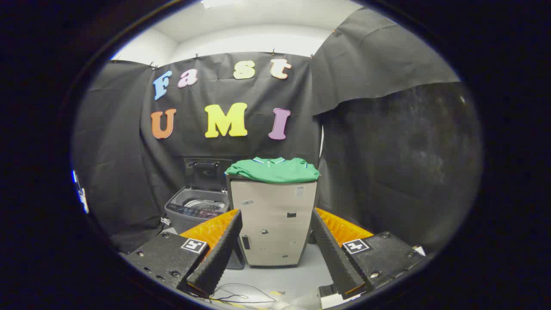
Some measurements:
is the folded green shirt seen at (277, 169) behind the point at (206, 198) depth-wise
No
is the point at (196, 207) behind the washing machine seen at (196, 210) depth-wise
Yes
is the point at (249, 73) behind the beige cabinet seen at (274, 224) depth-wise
Yes
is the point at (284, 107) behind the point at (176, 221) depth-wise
Yes
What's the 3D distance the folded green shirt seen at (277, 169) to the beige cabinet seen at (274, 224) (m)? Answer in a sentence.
I'd say 0.297 m.
